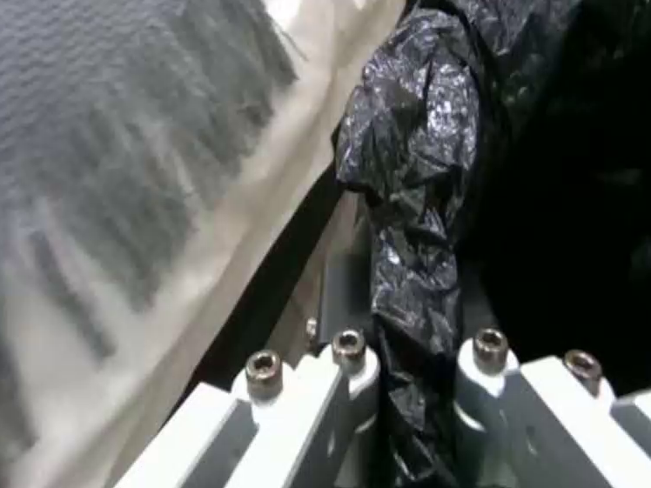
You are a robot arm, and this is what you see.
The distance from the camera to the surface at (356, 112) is 5.1 inches.
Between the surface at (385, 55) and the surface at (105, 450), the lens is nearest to the surface at (385, 55).
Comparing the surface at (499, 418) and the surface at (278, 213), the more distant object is the surface at (278, 213).
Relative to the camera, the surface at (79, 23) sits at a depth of 9.9 inches.
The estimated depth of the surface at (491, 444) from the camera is 3.7 inches.
